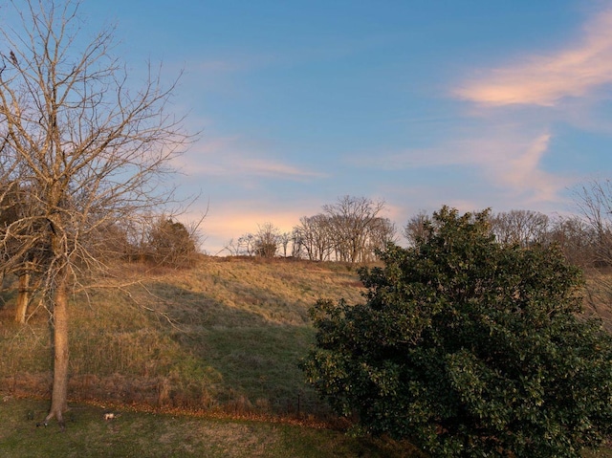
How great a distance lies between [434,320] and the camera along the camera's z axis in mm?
7582

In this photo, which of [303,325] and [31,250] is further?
[303,325]

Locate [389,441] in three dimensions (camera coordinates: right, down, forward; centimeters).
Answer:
(191, 485, 951)

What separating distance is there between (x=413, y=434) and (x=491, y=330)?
225cm

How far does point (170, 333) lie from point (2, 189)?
11.2 meters

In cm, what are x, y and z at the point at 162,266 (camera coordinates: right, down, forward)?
(-425, 110, 1231)

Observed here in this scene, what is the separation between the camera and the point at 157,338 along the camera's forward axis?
18.0 metres

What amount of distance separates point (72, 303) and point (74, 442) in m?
15.4

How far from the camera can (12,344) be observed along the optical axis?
15.7 m

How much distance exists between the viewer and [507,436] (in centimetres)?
643

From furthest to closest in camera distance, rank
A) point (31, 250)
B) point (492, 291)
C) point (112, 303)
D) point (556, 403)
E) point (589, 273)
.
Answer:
point (112, 303)
point (589, 273)
point (31, 250)
point (492, 291)
point (556, 403)

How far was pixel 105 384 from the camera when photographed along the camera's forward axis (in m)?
12.9

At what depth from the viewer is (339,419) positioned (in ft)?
34.3

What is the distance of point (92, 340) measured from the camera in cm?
1727

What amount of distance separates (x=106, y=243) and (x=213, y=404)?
5297 millimetres

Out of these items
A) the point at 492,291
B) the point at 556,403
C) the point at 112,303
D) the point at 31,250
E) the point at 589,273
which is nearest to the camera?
the point at 556,403

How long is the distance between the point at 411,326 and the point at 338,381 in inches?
75.4

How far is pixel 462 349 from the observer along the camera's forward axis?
21.4ft

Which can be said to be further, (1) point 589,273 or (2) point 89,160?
(1) point 589,273

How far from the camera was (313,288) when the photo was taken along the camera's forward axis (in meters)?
36.9

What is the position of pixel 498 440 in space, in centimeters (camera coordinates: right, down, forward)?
(320, 351, 691)

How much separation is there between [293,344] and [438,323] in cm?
1267

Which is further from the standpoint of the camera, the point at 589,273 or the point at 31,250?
the point at 589,273
